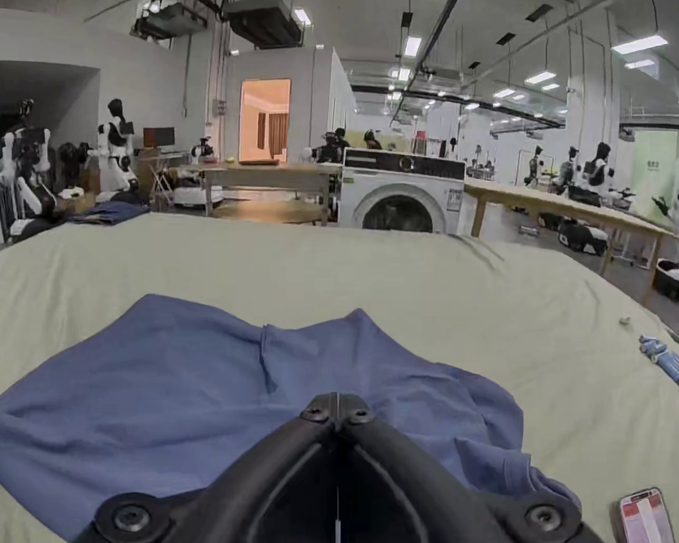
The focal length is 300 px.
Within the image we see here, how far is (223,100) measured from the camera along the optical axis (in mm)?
5462

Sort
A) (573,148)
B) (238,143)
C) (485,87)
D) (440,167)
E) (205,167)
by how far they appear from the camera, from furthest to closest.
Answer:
(485,87)
(238,143)
(573,148)
(205,167)
(440,167)

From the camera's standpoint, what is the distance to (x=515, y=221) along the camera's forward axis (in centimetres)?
463.3

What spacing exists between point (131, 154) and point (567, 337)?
445.7 cm

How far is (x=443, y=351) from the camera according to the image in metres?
0.39

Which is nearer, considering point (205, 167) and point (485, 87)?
point (205, 167)

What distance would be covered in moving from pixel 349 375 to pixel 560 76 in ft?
27.01

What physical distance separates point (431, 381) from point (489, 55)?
32.801 feet

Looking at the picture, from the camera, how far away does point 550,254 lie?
2.958 ft

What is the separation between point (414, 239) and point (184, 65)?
6.55 meters

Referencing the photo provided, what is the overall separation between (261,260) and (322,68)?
6170 millimetres

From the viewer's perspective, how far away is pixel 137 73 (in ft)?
12.17

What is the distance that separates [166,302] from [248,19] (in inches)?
225.30

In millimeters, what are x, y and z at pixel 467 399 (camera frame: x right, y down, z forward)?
(141, 140, 289)

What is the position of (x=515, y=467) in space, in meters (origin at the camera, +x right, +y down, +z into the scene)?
(0.121, 0.136, 0.154)

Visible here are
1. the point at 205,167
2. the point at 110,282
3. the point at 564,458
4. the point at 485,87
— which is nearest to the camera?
the point at 564,458

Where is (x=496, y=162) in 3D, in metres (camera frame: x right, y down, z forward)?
(4.025, -2.772, 6.650)

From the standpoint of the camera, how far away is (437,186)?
51.59 inches

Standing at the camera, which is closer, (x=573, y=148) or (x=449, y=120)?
(x=573, y=148)

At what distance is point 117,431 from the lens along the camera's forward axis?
209 mm

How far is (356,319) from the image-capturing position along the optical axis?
1.413ft

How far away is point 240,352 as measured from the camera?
0.35m

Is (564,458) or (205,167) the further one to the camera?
(205,167)
